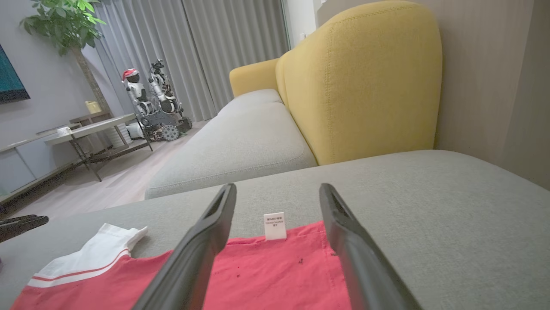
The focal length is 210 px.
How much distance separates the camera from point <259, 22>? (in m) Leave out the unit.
3.131
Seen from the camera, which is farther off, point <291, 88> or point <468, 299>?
point <291, 88>
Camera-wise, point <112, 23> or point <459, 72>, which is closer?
point <459, 72>
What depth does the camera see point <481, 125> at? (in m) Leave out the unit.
0.443
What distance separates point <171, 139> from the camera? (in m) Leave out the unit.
2.758
